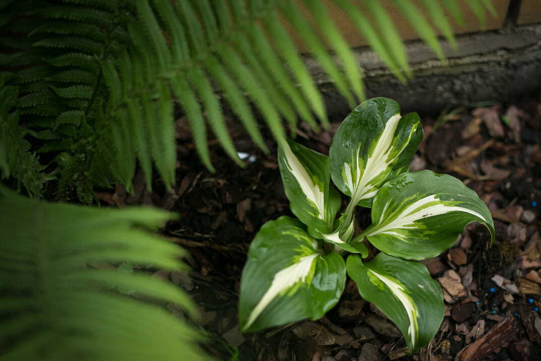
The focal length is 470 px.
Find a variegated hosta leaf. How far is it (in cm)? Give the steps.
Position in the image: (423, 214)
Edge pixels: (357, 237), (483, 202)
Size in the image = sqrt((483 - 357)**2 + (237 - 202)**2) = 131 px
Physical size ~ 12.2 cm
Depth = focal length * physical size / size in the image = 470 * 12.2 / 131 = 43.8 cm
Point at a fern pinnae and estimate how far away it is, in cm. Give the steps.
Position in the image: (295, 64)
Edge pixels: (266, 14), (326, 124)
Size in the image = sqrt((326 - 266)**2 + (124 - 14)**2) = 125 px
Physical size ~ 9.1 cm
Depth = focal length * physical size / size in the image = 470 * 9.1 / 125 = 34.2 cm
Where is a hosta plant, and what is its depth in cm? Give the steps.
Position in the image: (332, 243)
Edge pixels: (243, 330), (421, 138)
Size in the image = sqrt((421 - 243)**2 + (330 - 138)**2) = 262 px
Physical size ~ 24.2 cm
Depth = focal length * physical size / size in the image = 470 * 24.2 / 262 = 43.4 cm
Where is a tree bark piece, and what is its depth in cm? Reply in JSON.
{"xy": [486, 344], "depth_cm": 49.7}
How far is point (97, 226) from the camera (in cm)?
31.5
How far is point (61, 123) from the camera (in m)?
0.444
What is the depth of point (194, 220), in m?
0.543
